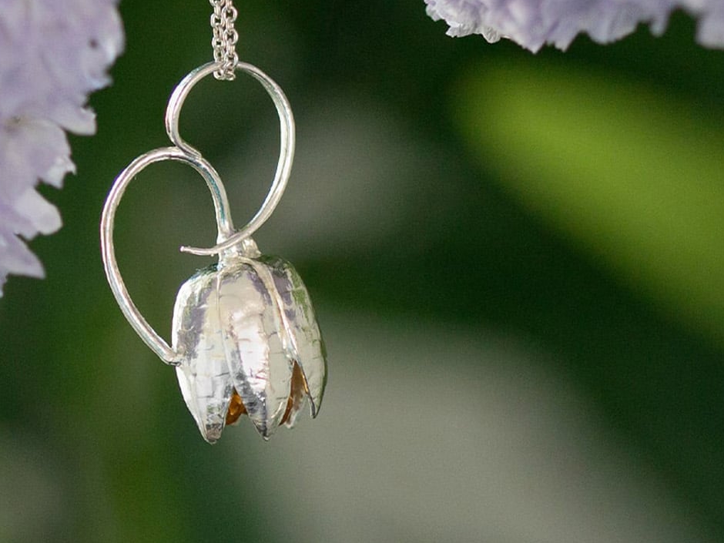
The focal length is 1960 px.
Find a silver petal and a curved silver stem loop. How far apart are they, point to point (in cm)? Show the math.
Silver petal: at (255, 340), depth ≈ 16.2 cm
Curved silver stem loop: at (108, 233), depth ≈ 17.6 cm
Gap in the image plane ≈ 1.5 cm
Depth gap = 17.6 - 16.2 = 1.4 cm
Straight-line distance = sqrt(gap in the image plane^2 + depth gap^2) = sqrt(1.5^2 + 1.4^2) = 2.1 cm
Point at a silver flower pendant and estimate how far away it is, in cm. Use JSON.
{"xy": [230, 298], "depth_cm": 16.5}
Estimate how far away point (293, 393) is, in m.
0.164
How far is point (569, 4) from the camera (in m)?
0.146
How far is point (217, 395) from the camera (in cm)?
16.3
